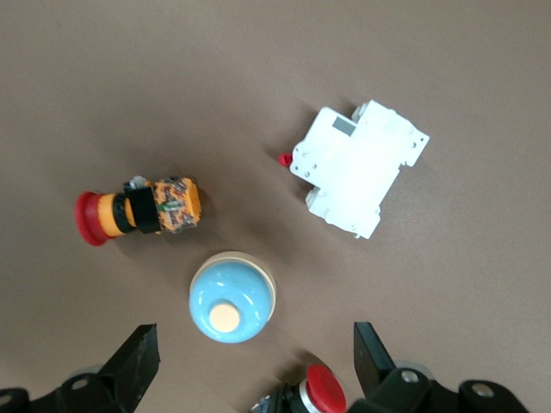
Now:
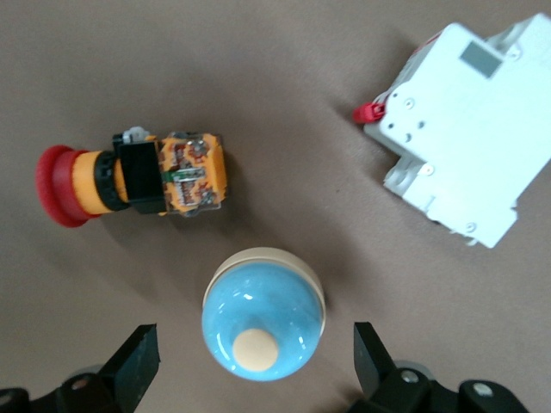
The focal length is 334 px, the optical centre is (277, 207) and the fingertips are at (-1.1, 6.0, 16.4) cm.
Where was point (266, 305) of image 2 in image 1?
[231, 288]
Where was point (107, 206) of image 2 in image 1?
[121, 229]
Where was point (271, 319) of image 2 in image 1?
[235, 297]
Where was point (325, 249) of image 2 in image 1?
[271, 248]
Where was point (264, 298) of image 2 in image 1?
[230, 283]
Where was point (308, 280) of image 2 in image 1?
[260, 270]
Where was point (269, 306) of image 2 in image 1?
[233, 288]
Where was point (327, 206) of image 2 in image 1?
[271, 219]
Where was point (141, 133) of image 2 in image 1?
[141, 180]
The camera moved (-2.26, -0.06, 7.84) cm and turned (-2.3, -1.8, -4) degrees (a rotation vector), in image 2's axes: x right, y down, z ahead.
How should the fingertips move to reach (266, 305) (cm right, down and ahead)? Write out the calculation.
Match in image 1: (231, 288)
Lens distortion: small
Corrected for the turn = (231, 288) rotated by (2.3, 1.8, 4) degrees = (237, 271)
Shift in y = 271 - 305 = -34 px
Pixels from centre = 271 - 207 = 64 px
Depth = (focal length · move down - pixels from centre · move ahead) / shift = (334 · (-0.06) - 64 · 7.84) / (-34) = (-20.04 - 501.76) / (-34) = -521.8 / (-34) = 15.3 cm
Right of the camera = (x - centre x) · depth / focal length = (266 - 277) · 15.3 / 334 = -0.5 cm
Down from the camera = (y - centre y) · depth / focal length = (305 - 207) · 15.3 / 334 = 4.5 cm
From the fingertips = (right, down, depth) - fingertips = (-0.5, 4.5, 15.3) - (-1.1, 6.0, 16.4) = (0.6, -1.5, -1.1) cm
Between the fingers? maybe
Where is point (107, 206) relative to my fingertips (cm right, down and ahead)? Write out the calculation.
Match in image 1: (121, 229)
Lens distortion: small
Corrected for the turn = (121, 229) rotated by (2.3, 1.8, 4) degrees = (133, 205)
Shift in x = 133 - 107 = 26 px
Pixels from centre = 133 - 277 = -144 px
Depth = (focal length · move right - pixels from centre · move ahead) / shift = (334 · (-2.26) - (-144) · 7.84) / 26 = (-754.84 - (-1128.96)) / 26 = 374.12 / 26 = 14.4 cm
Right of the camera = (x - centre x) · depth / focal length = (107 - 277) · 14.4 / 334 = -7.3 cm
Down from the camera = (y - centre y) · depth / focal length = (206 - 207) · 14.4 / 334 = 0.0 cm
From the fingertips = (right, down, depth) - fingertips = (-7.3, 0.0, 14.4) - (-1.1, 6.0, 16.4) = (-6.2, -6.0, -2.0) cm
Between the fingers? no
